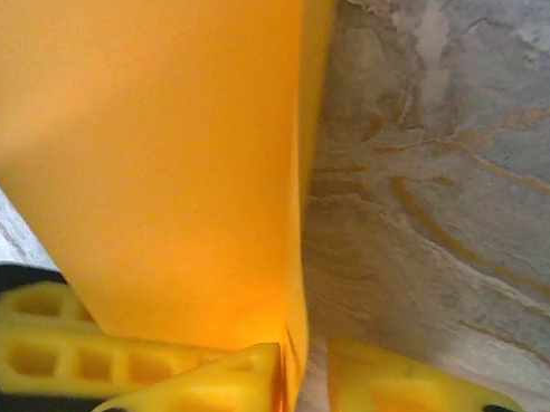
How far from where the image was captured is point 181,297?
0.107 metres

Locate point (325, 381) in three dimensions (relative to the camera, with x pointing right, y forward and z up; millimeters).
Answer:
(13, 111, -45)

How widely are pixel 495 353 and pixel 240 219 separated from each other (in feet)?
0.188

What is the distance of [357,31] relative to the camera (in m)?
0.080

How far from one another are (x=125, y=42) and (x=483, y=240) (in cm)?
7.6

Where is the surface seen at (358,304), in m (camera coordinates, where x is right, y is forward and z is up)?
(0.019, 0.097, -0.022)

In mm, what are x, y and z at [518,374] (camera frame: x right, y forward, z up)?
(43, 75, -30)

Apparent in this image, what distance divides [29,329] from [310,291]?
0.064 meters

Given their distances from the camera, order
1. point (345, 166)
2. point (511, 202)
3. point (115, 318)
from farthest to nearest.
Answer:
point (115, 318)
point (345, 166)
point (511, 202)

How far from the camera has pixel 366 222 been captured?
90 mm

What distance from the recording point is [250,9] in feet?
0.269

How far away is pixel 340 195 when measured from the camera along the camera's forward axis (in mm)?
93

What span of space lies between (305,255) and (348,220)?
0.054 ft

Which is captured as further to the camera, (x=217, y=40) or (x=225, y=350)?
(x=225, y=350)

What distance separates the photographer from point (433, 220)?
7.9 centimetres

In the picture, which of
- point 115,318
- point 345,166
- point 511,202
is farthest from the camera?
point 115,318

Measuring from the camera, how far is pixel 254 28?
3.28 inches

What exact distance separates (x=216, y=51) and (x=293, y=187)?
0.032 meters

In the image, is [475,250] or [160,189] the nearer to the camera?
[475,250]

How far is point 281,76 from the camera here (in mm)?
87

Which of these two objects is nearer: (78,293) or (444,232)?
(444,232)

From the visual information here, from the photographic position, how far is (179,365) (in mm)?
105
